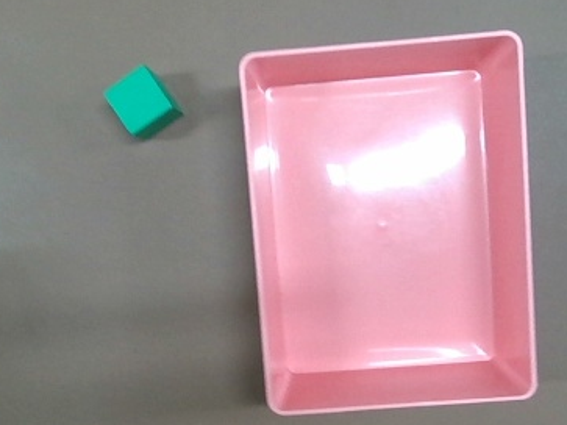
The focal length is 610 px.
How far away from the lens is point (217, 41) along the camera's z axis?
632mm

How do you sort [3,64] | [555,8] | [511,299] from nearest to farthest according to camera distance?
[511,299] < [555,8] < [3,64]

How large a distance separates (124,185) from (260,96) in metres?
0.171

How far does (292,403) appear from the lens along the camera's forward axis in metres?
0.554

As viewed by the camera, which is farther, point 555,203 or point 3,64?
point 3,64

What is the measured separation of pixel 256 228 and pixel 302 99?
0.162 meters

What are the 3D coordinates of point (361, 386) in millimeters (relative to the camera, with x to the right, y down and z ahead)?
(77, 171, 578)

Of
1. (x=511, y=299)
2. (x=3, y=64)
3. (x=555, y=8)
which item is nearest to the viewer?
(x=511, y=299)

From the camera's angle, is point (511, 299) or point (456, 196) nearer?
point (511, 299)

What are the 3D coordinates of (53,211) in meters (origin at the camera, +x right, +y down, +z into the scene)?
(-0.242, 0.000, 0.649)

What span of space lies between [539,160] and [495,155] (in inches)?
2.34

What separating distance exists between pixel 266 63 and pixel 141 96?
0.126 m

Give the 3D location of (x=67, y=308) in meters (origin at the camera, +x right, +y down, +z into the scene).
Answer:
(-0.232, 0.104, 0.650)

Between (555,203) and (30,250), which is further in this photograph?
(30,250)

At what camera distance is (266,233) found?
1.902ft

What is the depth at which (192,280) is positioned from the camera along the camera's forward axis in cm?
63.9

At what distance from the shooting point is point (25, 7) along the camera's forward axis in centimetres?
64.7

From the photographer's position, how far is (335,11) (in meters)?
0.622

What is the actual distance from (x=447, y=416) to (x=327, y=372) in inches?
5.40

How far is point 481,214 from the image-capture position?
612 mm

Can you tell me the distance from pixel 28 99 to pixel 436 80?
0.419 metres

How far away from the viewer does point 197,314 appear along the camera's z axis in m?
0.639

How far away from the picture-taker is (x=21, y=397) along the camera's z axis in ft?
2.155
